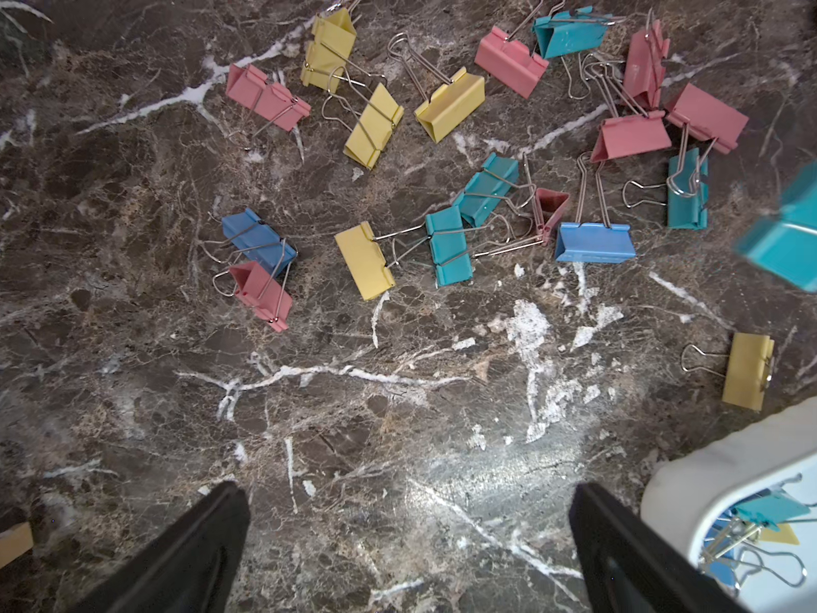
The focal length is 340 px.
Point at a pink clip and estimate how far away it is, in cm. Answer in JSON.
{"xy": [517, 67], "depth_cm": 25.5}
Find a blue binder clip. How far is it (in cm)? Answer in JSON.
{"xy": [493, 182], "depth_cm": 25.4}
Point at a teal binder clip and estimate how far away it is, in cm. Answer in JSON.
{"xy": [448, 245], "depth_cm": 25.7}
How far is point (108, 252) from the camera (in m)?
0.275
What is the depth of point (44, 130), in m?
0.278
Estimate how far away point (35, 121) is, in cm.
27.8
